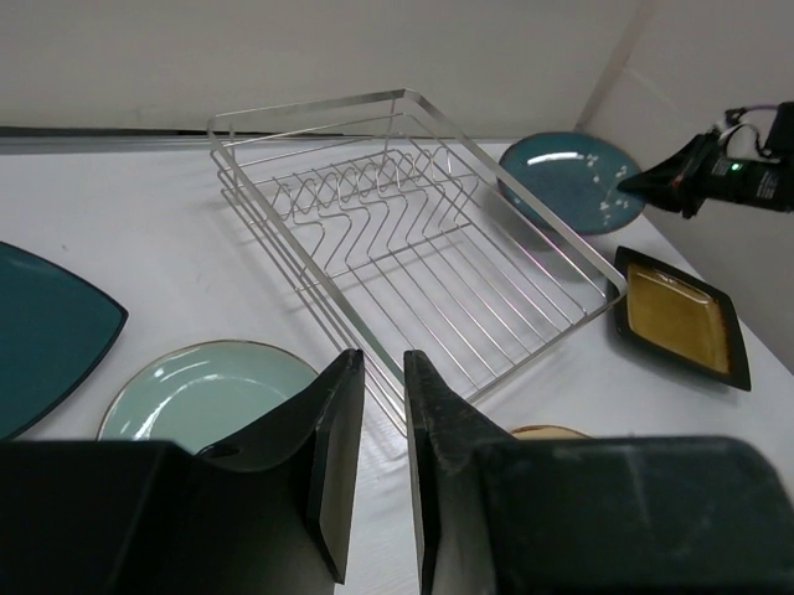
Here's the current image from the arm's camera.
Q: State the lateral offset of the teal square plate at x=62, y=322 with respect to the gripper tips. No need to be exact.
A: Left: 288 millimetres
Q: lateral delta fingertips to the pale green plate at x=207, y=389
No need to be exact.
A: Left: 167 millimetres
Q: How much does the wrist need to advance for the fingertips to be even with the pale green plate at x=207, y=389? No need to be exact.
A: 133 millimetres
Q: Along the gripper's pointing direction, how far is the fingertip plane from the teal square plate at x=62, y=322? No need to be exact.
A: 171 millimetres
